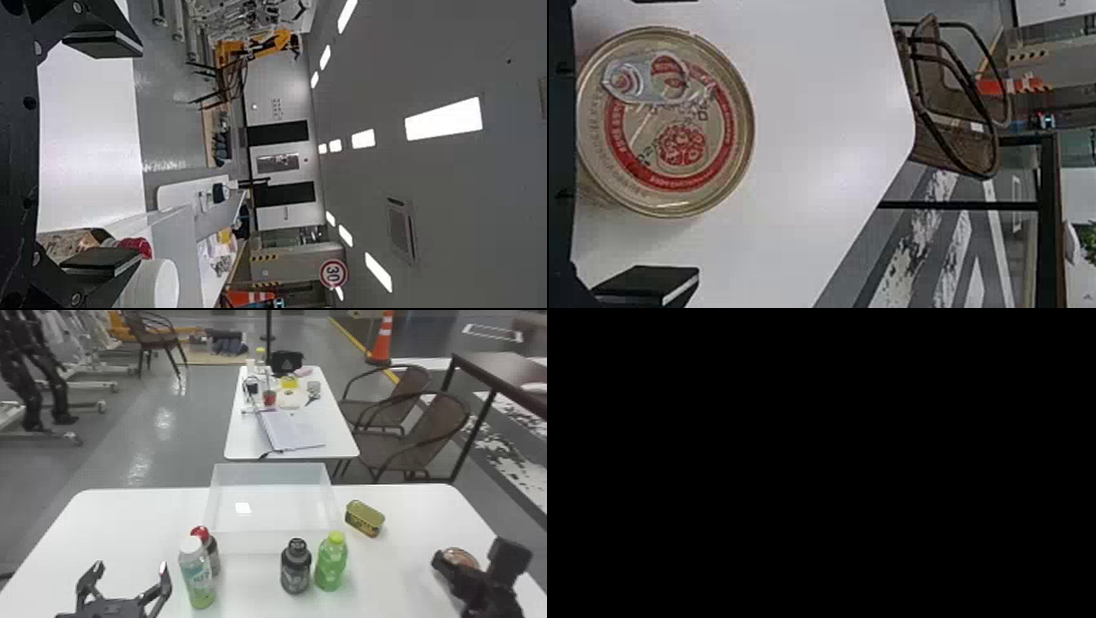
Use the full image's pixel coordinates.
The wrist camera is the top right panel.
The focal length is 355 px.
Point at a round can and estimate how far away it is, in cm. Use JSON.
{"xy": [667, 122], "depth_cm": 13.9}
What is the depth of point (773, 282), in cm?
21.8
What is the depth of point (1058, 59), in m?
5.55
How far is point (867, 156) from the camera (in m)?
0.33
